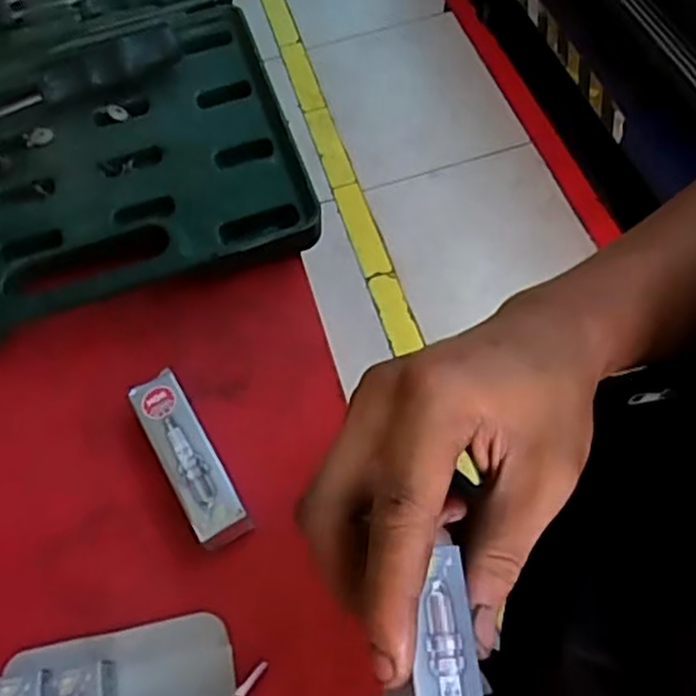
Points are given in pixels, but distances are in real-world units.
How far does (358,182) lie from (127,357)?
1597mm

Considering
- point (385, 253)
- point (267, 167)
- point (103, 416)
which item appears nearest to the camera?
point (103, 416)

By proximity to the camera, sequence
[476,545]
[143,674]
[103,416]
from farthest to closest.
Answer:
[103,416]
[143,674]
[476,545]

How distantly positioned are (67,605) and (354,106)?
188.5 centimetres

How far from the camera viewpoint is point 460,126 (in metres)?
1.978

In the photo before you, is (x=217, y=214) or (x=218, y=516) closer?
(x=218, y=516)

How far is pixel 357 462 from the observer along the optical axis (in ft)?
0.858

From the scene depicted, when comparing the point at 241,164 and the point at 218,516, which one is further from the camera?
the point at 241,164

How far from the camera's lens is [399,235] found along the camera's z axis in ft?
6.086

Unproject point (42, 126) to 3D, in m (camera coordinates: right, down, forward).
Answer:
(-0.199, -0.144, 0.450)

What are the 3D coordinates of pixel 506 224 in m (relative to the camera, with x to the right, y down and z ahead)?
(0.419, -0.329, 1.869)

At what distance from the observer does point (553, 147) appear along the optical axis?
1.931 m

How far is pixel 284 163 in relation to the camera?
1.396ft

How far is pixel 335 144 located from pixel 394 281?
0.488 metres

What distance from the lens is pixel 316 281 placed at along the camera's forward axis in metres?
1.714

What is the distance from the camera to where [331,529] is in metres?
0.254

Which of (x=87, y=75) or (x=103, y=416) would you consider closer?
(x=103, y=416)

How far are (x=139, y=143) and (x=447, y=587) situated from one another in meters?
0.333

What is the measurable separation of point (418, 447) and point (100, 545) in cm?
19.5

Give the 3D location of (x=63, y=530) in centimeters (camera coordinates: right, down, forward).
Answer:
(-13.9, 8.8, 36.3)

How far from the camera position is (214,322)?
0.406 meters

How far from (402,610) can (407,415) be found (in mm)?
59

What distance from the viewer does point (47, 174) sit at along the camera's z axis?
17.26 inches
